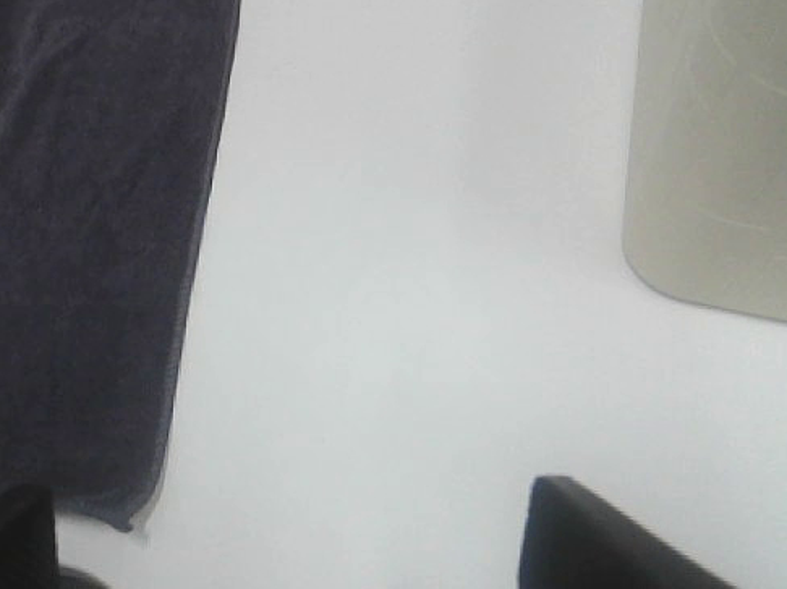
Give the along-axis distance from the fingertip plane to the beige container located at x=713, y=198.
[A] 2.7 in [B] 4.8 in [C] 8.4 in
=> [C]
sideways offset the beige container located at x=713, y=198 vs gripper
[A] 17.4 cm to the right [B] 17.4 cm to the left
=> [A]
